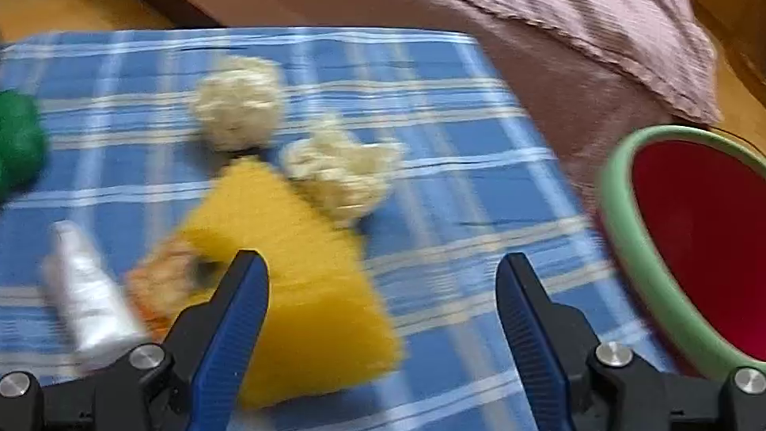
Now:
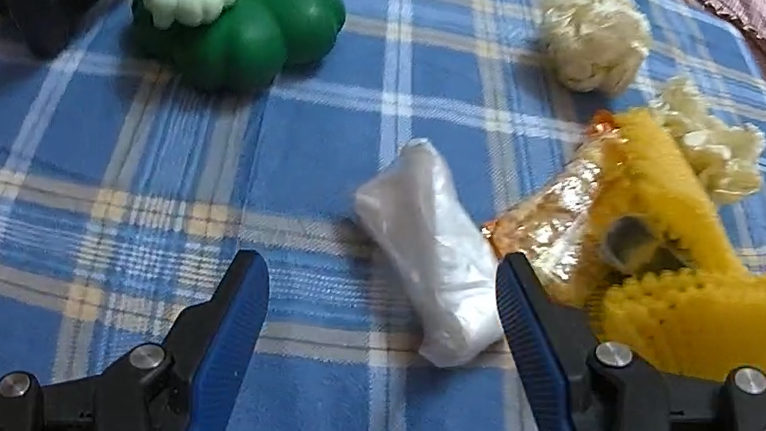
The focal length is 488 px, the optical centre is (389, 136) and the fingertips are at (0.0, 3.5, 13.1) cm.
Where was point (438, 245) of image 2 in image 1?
[68, 290]
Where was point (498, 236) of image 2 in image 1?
[129, 278]
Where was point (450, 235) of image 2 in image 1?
[77, 282]
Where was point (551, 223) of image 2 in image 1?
[172, 263]
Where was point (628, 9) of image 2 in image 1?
[251, 73]
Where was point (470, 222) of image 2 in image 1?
[103, 272]
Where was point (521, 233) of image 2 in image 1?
[147, 274]
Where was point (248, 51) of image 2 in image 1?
out of view
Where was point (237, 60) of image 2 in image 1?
out of view
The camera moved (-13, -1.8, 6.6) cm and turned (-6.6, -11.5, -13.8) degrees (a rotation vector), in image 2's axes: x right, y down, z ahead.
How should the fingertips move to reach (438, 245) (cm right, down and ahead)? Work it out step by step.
Same point in image 1: (68, 290)
Lens distortion: too large to triangulate
Estimated depth: about 14.5 cm
Right of the camera = (x - centre x) * depth / focal length = (438 - 389) * 14.5 / 488 = 1.5 cm
Down from the camera = (y - centre y) * depth / focal length = (245 - 136) * 14.5 / 488 = 3.2 cm
Offset = (right, down, depth) - fingertips = (1.5, 3.2, 14.5) - (0.0, 3.5, 13.1) = (1.5, -0.3, 1.4) cm
Between the fingers? maybe
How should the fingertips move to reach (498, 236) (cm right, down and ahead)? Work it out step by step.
Same point in image 1: (129, 278)
Lens distortion: too large to triangulate
Estimated depth: about 16.7 cm
Right of the camera: about 3.9 cm
Down from the camera: about 3.5 cm
Offset = (right, down, depth) - fingertips = (3.9, 3.5, 16.7) - (0.0, 3.5, 13.1) = (3.9, 0.0, 3.6) cm
Between the fingers? no
